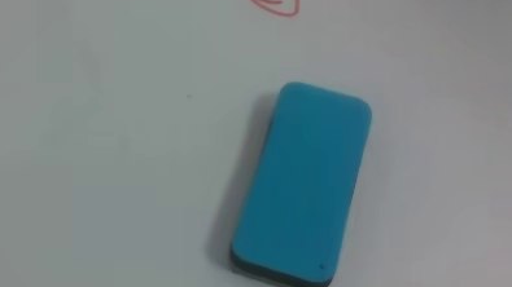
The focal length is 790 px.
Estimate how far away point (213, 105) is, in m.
0.434
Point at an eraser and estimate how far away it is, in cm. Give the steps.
Location: (287, 242)
Endpoints: (255, 173), (350, 200)
Size in pixels = √((350 − 255)² + (200 − 173)²) = 99 px
Physical size ≈ 4.9 cm
Distance = focal length × physical size ÷ size in pixels = 790 × 4.9 ÷ 99 = 39.1 cm
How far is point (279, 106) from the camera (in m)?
0.421
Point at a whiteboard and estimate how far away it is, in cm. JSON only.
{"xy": [39, 87], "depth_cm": 43.4}
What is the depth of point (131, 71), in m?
0.441
